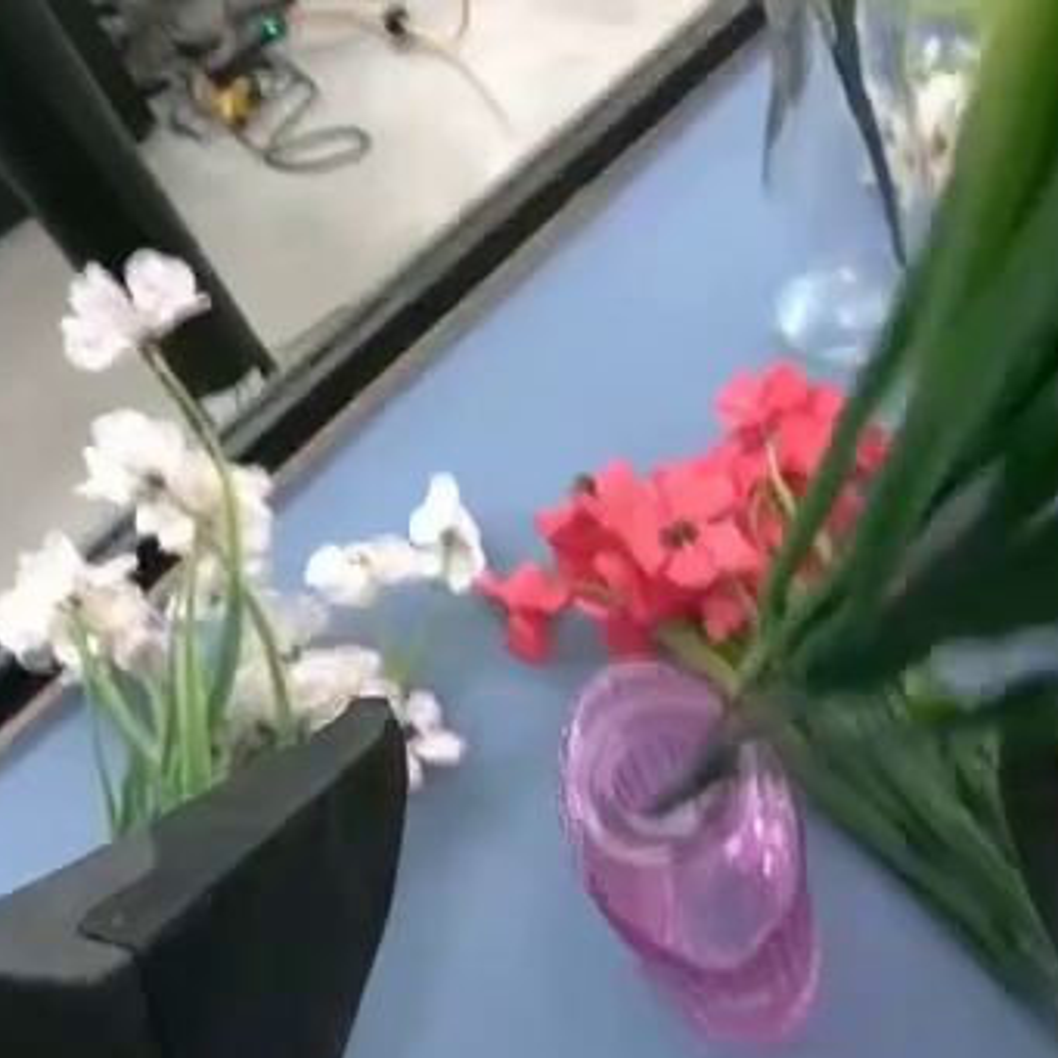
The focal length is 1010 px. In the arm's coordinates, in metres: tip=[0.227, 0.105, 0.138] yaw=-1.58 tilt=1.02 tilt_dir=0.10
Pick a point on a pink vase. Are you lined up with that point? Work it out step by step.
Pink vase: pixel (693, 873)
Where the gripper would land, going straight down: (769, 998)
Gap right in the picture ≈ -0.010 m
Gap up in the picture ≈ 0.015 m
Picture right, in the arm's axes = (cos(yaw), sin(yaw)) = (cos(-1.58), sin(-1.58)) = (-0.009, -1.000)
Picture up, in the arm's axes = (-sin(yaw), cos(yaw)) = (1.000, -0.009)
Move = gap right * picture right + gap up * picture up = -0.010 * (-0.009, -1.000) + 0.015 * (1.000, -0.009) = (0.015, 0.010) m
Goal = tip + move = (0.227, 0.105) + (0.015, 0.010) = (0.242, 0.115) m
Distance to move = sqrt(0.015^2 + 0.010^2) = 0.018 m
Lined up (within 0.02 m)? 0.018 < 0.02, so yes
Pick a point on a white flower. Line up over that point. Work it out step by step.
White flower: pixel (445, 532)
Where the gripper would land, going straight down: (769, 998)
Gap right in the picture ≈ -0.091 m
Gap up in the picture ≈ 0.155 m
Picture right, in the arm's axes = (cos(yaw), sin(yaw)) = (cos(-1.58), sin(-1.58)) = (-0.009, -1.000)
Picture up, in the arm's axes = (-sin(yaw), cos(yaw)) = (1.000, -0.009)
Move = gap right * picture right + gap up * picture up = -0.091 * (-0.009, -1.000) + 0.155 * (1.000, -0.009) = (0.156, 0.090) m
Goal = tip + move = (0.227, 0.105) + (0.156, 0.090) = (0.383, 0.195) m
Distance to move = sqrt(0.156^2 + 0.090^2) = 0.180 m
Lined up to begin with (within 0.02 m)? 0.180 >= 0.02, so no
